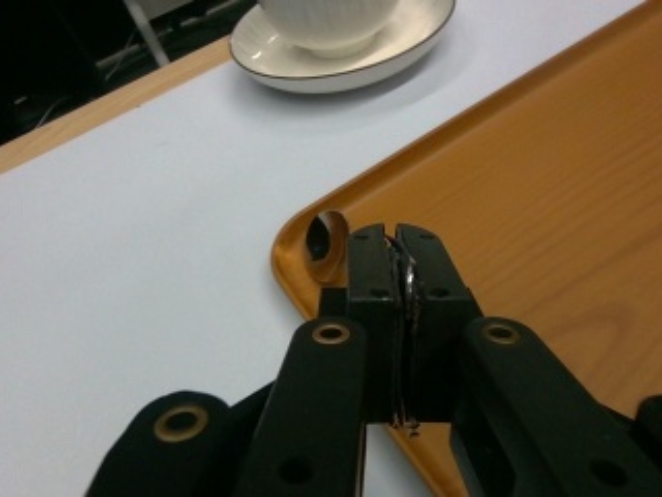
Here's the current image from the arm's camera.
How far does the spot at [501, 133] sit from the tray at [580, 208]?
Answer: 7.2 cm
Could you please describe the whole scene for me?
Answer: A black gripper reaches over the corner of a brown wood-grain tray, which has an oval hole near its corner. The tray lies on a white surface, and a white cup and saucer with a dark rim stand further back. Beyond the light wooden edge of the table, the background is dark.
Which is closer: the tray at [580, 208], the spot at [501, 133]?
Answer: the tray at [580, 208]
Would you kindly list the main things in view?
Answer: Cup, saucer, tray, table, black gripper
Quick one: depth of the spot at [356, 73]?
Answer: 30.2 cm
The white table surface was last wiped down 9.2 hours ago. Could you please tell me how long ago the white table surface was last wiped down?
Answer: 9.2 hours ago
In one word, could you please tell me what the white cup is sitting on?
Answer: Saucer
